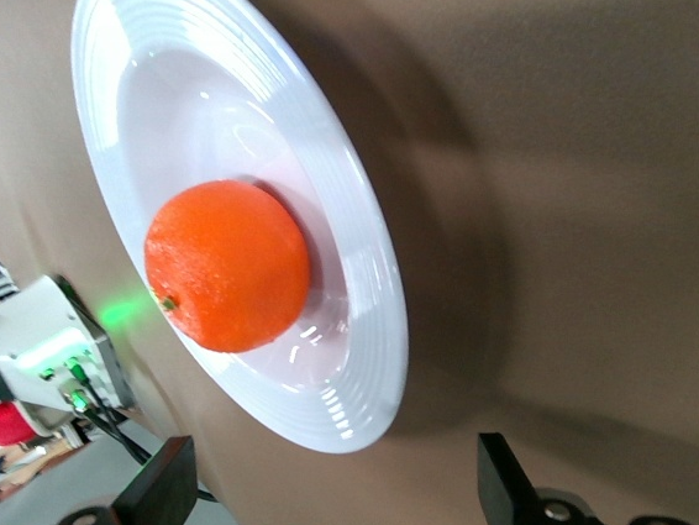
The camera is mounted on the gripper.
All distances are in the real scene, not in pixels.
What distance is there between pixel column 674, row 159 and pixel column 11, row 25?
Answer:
18.2 inches
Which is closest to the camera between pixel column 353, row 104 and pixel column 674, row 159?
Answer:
Pixel column 674, row 159
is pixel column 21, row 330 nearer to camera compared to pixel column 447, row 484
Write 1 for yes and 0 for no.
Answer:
0
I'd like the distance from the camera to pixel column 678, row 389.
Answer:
5.0 inches
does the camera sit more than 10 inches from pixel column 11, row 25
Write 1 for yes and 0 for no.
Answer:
1
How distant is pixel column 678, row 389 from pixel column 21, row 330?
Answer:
28.8 inches
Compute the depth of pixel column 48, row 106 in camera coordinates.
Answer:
16.0 inches
